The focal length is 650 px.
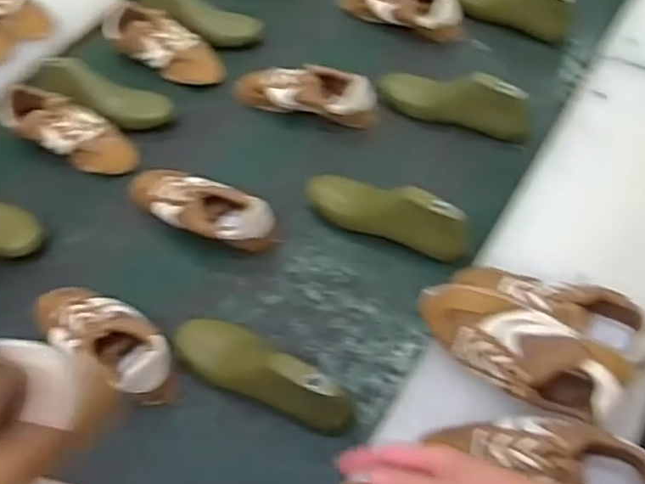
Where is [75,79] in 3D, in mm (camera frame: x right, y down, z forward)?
(-373, -245, 1054)

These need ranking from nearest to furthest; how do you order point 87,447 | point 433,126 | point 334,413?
1. point 87,447
2. point 334,413
3. point 433,126

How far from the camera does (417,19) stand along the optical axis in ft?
3.737

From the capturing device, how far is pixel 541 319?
65.5 cm

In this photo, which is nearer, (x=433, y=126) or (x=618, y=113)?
(x=618, y=113)

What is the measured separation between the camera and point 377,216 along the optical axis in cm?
87.2

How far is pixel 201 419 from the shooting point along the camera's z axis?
723 millimetres

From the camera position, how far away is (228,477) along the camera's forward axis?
699 millimetres

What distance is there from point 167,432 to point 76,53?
0.790 metres

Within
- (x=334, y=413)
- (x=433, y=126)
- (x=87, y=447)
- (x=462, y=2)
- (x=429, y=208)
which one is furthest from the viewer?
(x=462, y=2)

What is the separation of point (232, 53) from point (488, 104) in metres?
0.493

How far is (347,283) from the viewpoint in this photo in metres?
0.872

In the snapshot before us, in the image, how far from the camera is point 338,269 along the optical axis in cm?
88.4

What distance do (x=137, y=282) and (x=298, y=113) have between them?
1.250 feet

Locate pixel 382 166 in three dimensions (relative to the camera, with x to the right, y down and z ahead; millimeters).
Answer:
(98, -119, 1051)

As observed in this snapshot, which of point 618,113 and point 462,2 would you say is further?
point 462,2

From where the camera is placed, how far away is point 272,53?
1.191 metres

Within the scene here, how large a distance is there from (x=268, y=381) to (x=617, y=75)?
0.717 metres

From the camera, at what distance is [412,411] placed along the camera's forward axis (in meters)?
0.693

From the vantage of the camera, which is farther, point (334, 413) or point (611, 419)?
point (334, 413)

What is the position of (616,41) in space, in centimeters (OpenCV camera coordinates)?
(49.9, -33.9, 109.2)

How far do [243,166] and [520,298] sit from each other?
560 millimetres

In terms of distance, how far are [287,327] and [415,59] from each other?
53.1 cm
